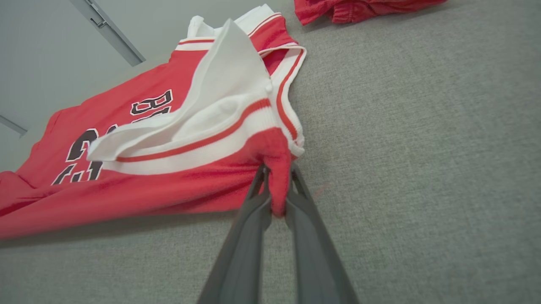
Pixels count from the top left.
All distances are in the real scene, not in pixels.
Operator: For the log: distance between the point at (74,278) and the point at (427,103)?
Robot: Going straight from the point at (74,278) to the point at (427,103) covers 30.3 centimetres.
Operator: From the point at (422,271), how far is the point at (231,129)?
Robot: A string stretched from the point at (422,271) to the point at (231,129) would measure 11.4 centimetres.
Operator: Measure the straight-line distance from the point at (66,171) to the point at (105,247).
Robot: Going straight from the point at (66,171) to the point at (105,247) covers 11.7 centimetres.
Operator: I'm trying to figure out if the point at (350,42) or the point at (66,171) is closer to the camera. Which?
Robot: Between the point at (350,42) and the point at (66,171), the lens is nearest to the point at (350,42).
Operator: From the camera, how far is the point at (422,271)?
Robot: The point at (422,271) has a depth from the camera of 9.0 centimetres.
Operator: What's nearer the camera in this picture, the point at (105,247) or the point at (231,129)?
Robot: Looking at the point at (105,247) and the point at (231,129), what sits nearer the lens is the point at (231,129).
Operator: which one closer to camera, the point at (427,103) or the point at (74,278)?
Robot: Of the two, the point at (427,103) and the point at (74,278), the one nearest the camera is the point at (427,103).
